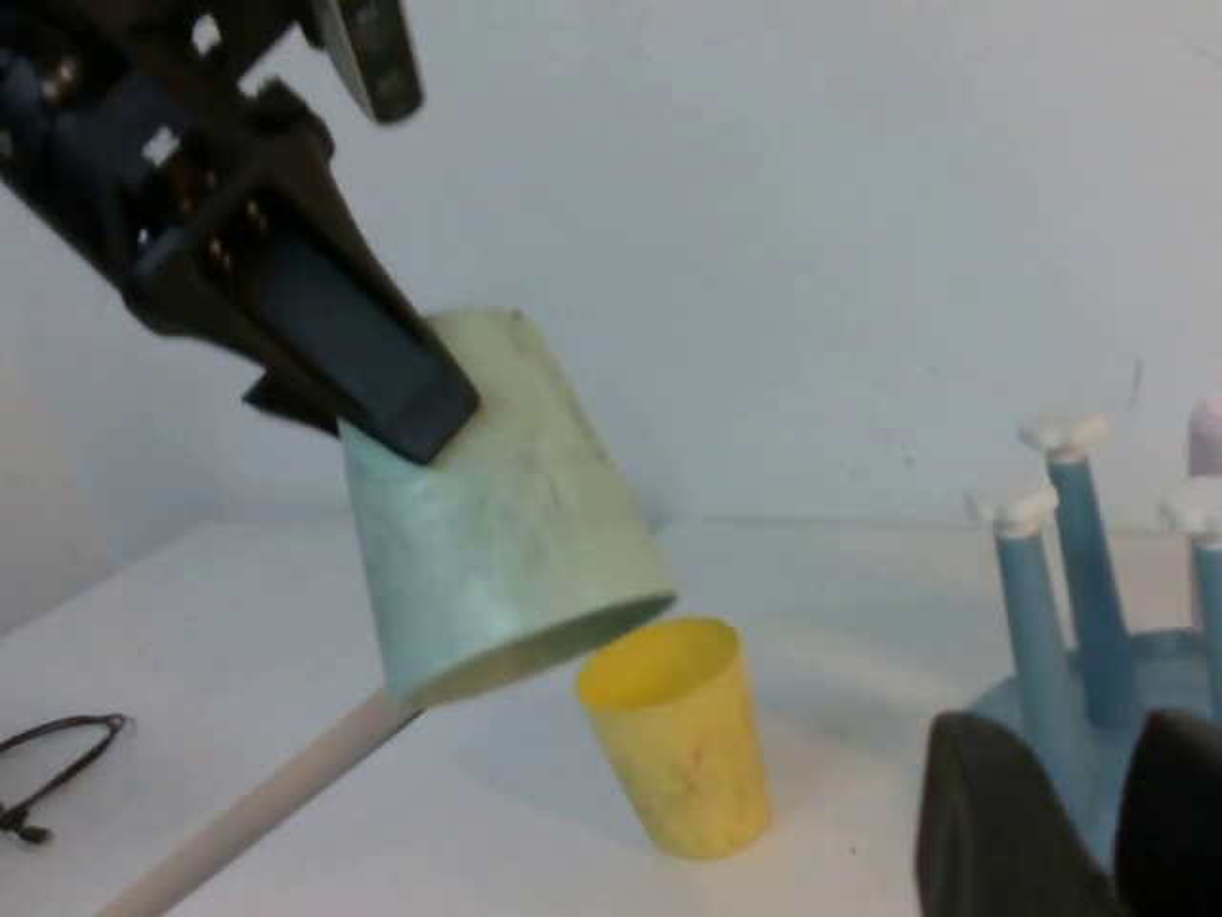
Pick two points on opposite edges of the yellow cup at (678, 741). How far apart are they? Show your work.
True size ≈ 6.8 cm
Edge pixels: (606, 756), (756, 726)
Size in pixels = sqrt((756 - 606)^2 + (756 - 726)^2) = 153 px
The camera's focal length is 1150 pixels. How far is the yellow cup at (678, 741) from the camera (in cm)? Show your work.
Depth = focal length * true size / size in pixels = 1150 * 6.8 / 153 = 51.1 cm
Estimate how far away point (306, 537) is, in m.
1.14
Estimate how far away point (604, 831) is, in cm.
56.4
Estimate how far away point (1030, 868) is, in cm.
8.7
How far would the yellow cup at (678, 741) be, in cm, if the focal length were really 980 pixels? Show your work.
Depth = focal length * true size / size in pixels = 980 * 6.8 / 153 = 43.6 cm
